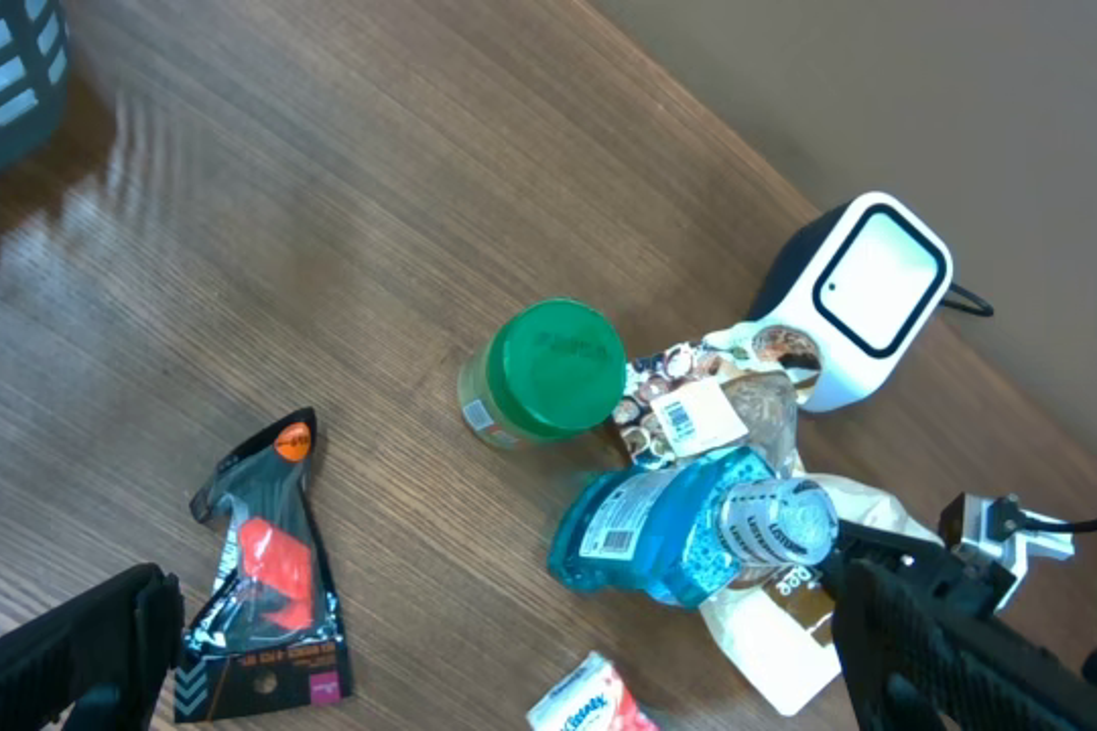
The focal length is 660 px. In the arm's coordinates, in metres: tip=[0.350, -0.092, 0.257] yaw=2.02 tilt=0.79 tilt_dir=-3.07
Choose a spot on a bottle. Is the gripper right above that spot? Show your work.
Bottle: at (665, 528)
Spot straight below the gripper: (322, 559)
Error right in the image ≈ 0.129 m
Error up in the image ≈ 0.015 m
Image right, in the arm's axes = (cos(yaw), sin(yaw)) = (cos(2.02), sin(2.02)) = (-0.434, 0.901)
Image up, in the arm's axes = (-sin(yaw), cos(yaw)) = (-0.901, -0.434)
Move = error right * image right + error up * image up = 0.129 * (-0.434, 0.901) + 0.015 * (-0.901, -0.434) = (-0.070, 0.110) m
Goal = tip + move = (0.350, -0.092) + (-0.070, 0.110) = (0.280, 0.018) m
Distance to move = sqrt((-0.070)^2 + 0.110^2) = 0.130 m
Lined up (within 0.02 m)? 0.130 >= 0.02, so no
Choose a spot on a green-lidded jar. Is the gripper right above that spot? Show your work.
Green-lidded jar: at (539, 384)
Spot straight below the gripper: (322, 559)
Error right in the image ≈ 0.085 m
Error up in the image ≈ 0.082 m
Image right, in the arm's axes = (cos(yaw), sin(yaw)) = (cos(2.02), sin(2.02)) = (-0.434, 0.901)
Image up, in the arm's axes = (-sin(yaw), cos(yaw)) = (-0.901, -0.434)
Move = error right * image right + error up * image up = 0.085 * (-0.434, 0.901) + 0.082 * (-0.901, -0.434) = (-0.111, 0.041) m
Goal = tip + move = (0.350, -0.092) + (-0.111, 0.041) = (0.239, -0.051) m
Distance to move = sqrt((-0.111)^2 + 0.041^2) = 0.118 m
Lined up (within 0.02 m)? 0.118 >= 0.02, so no
